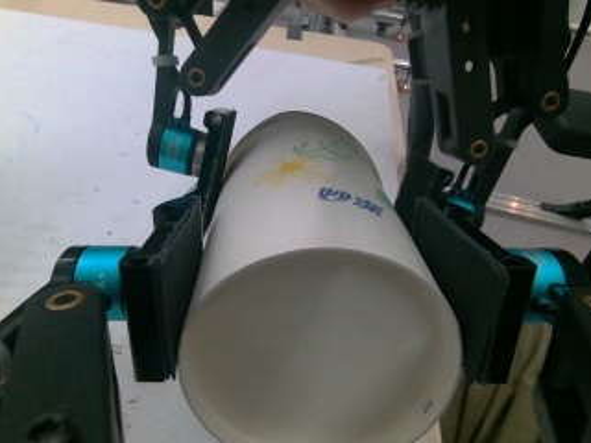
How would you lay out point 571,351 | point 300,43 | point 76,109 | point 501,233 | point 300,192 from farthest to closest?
point 501,233
point 300,43
point 76,109
point 300,192
point 571,351

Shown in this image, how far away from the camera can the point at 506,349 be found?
0.251ft

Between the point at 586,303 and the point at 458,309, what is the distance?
22 mm

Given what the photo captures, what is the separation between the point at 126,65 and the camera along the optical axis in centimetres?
40.7

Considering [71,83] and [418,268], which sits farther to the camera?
[71,83]

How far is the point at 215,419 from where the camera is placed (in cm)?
7.9

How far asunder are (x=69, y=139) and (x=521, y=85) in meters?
0.321

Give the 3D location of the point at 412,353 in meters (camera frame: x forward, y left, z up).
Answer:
(0.078, -0.022, -0.025)

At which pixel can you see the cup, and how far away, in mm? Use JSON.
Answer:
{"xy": [314, 312], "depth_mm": 74}

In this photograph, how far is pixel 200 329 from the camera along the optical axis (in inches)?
2.91

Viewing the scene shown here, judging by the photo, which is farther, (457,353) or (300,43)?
(300,43)

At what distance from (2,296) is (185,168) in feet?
0.577

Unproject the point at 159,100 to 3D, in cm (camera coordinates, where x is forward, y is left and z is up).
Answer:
(11.7, 4.1, 3.6)

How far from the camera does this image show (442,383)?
0.079 meters

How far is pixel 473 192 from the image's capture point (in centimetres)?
13.0

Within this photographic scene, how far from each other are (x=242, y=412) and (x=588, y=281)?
0.073m

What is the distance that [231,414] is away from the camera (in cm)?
8.0

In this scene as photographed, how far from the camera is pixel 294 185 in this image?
8.9cm
